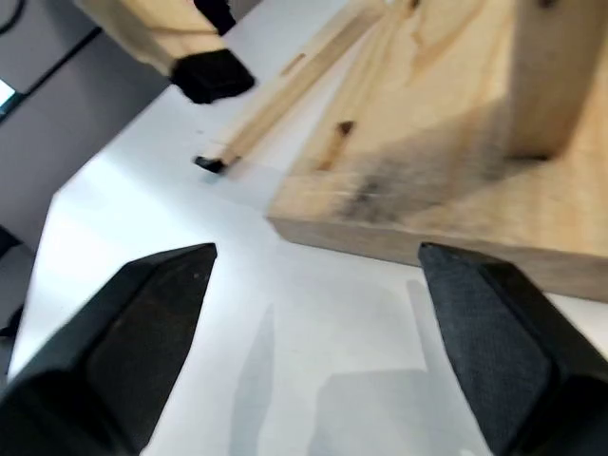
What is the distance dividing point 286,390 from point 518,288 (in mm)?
93

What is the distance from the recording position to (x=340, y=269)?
0.460 ft

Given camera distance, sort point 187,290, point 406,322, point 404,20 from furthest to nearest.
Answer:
point 404,20 > point 406,322 > point 187,290

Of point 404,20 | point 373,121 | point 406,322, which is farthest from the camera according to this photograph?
point 404,20

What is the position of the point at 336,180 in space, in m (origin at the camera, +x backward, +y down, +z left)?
(-0.149, -0.032, -0.015)

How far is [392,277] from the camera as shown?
124 millimetres

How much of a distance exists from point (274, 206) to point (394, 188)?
0.223ft

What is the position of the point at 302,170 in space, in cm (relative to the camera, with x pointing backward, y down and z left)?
(-17.1, -4.3, 0.3)

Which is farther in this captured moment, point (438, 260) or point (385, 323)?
point (385, 323)

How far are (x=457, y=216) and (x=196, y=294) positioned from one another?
9.2 centimetres

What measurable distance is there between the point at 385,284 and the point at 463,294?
0.051m

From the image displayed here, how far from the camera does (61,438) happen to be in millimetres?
48

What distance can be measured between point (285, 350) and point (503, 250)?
93 mm

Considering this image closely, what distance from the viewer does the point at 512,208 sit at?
96 mm

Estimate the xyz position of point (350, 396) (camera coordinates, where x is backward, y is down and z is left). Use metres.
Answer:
(-0.105, 0.056, -0.015)

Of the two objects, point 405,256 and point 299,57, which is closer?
point 405,256

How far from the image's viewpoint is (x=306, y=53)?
28.6 centimetres

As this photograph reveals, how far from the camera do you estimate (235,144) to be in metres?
0.264

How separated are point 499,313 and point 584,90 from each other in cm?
7.5

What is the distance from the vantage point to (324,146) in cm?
17.6

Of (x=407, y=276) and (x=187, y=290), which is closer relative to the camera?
(x=187, y=290)

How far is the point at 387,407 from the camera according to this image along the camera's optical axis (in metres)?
0.099

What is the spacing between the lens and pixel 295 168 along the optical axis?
0.176 meters
